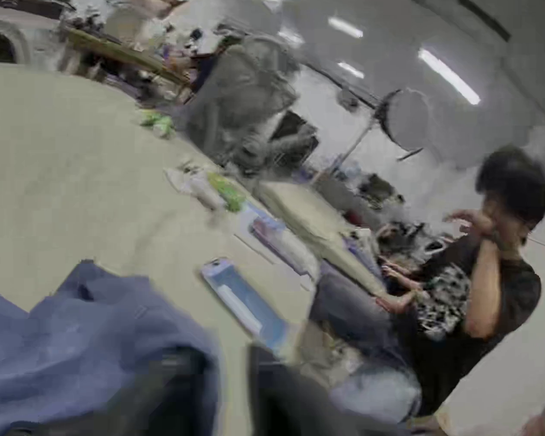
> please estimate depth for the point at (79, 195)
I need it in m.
0.24
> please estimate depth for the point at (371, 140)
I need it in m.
5.51
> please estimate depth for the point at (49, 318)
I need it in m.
0.11
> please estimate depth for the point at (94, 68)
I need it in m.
1.40
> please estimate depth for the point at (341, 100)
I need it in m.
5.75
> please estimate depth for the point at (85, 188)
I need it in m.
0.26
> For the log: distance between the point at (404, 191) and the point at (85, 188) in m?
6.11
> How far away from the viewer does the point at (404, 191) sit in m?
5.33
